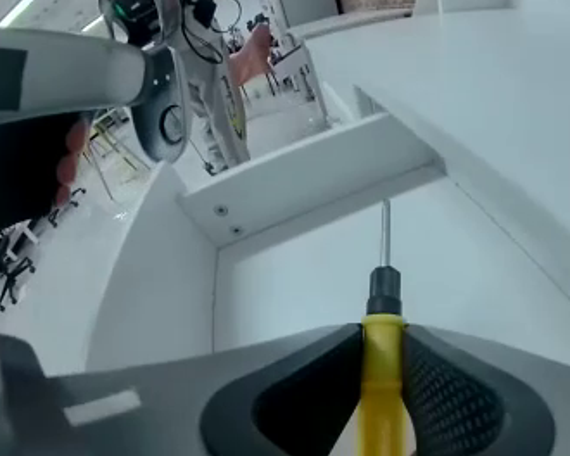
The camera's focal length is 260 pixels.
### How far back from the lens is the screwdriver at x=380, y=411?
9.8 cm

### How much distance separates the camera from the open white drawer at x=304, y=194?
29.0 cm

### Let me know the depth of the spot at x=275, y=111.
284.8 cm

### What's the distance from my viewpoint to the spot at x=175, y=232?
26.4 cm

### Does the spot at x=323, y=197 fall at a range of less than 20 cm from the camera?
No

